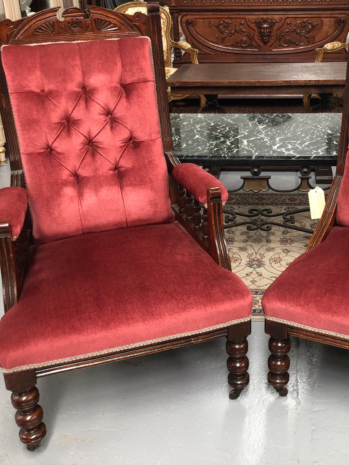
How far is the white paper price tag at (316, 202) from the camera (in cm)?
201.2
